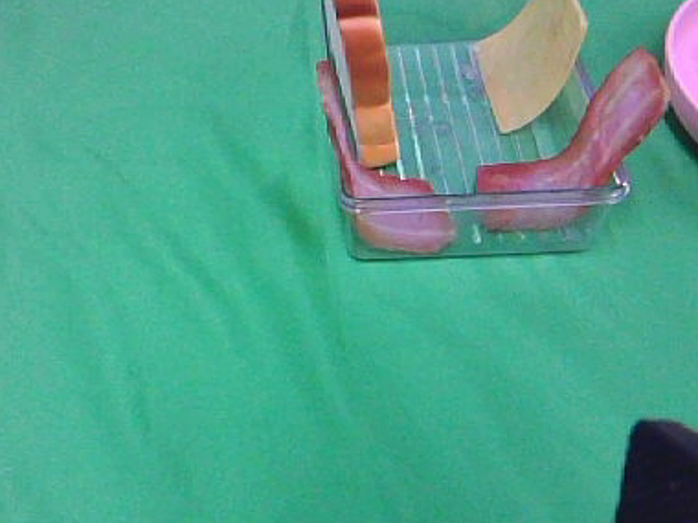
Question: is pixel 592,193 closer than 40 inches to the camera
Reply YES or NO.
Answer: YES

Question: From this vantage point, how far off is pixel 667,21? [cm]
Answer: About 59.3 centimetres

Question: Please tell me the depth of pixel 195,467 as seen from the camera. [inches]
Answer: About 15.3 inches

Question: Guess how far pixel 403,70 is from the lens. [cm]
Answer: About 55.7 centimetres

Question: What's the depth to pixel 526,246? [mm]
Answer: About 467 millimetres

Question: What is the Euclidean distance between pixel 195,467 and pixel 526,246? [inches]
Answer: About 7.8 inches

